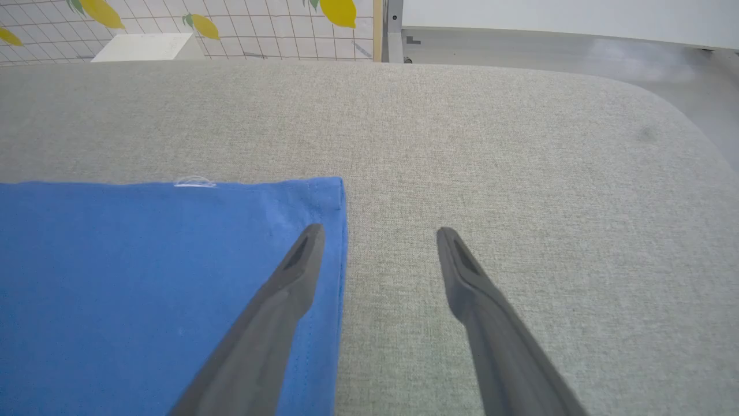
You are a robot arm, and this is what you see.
Roughly how far is the spot at (292,277) from the spot at (491,394) in the actual scene?
A) 25.8 cm
B) 5.7 cm
C) 12.1 cm
B)
Which is closer: the spot at (130,262), the spot at (174,367)?
A) the spot at (130,262)
B) the spot at (174,367)
B)
The spot at (449,143) or the spot at (292,277): which one is farther away from the camera?
A) the spot at (449,143)
B) the spot at (292,277)
A)
ok so the spot at (478,284) and the spot at (396,364), which one is further away from the camera in this shot
A) the spot at (396,364)
B) the spot at (478,284)
A)
Tell me the distance between the camera and the spot at (491,394).
A) 30.2 cm
B) 13.9 cm
C) 6.4 cm
C)
